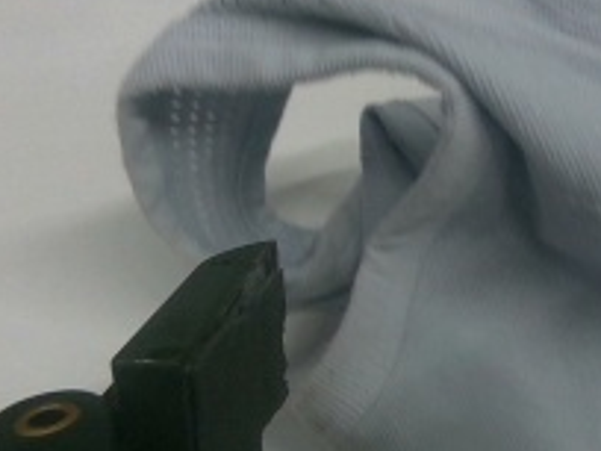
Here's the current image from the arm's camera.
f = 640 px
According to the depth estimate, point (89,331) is 18.3 centimetres from the camera.
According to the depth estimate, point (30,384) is 17.3 centimetres from the camera.
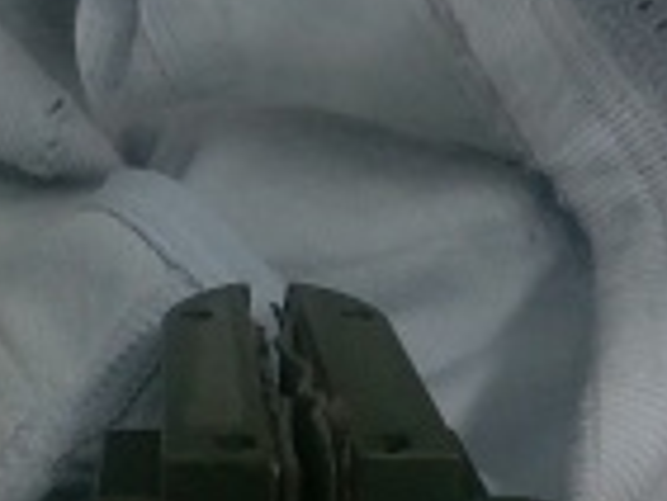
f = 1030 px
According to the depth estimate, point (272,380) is 9.8 centimetres from the camera.
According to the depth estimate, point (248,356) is 9.6 centimetres from the camera.
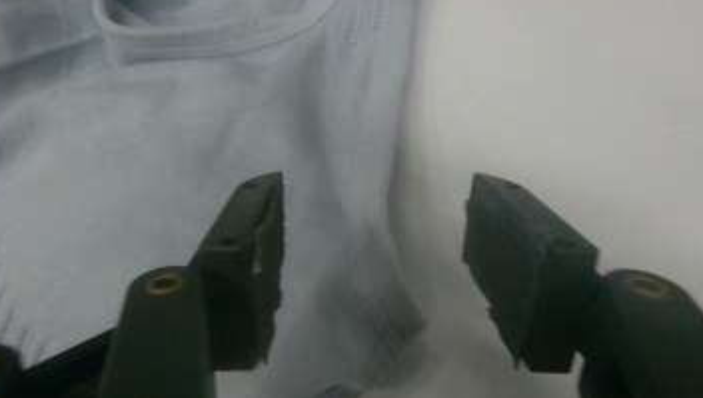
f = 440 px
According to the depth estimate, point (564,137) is 16.2 centimetres from the camera.
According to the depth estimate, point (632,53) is 17.6 centimetres from the camera.
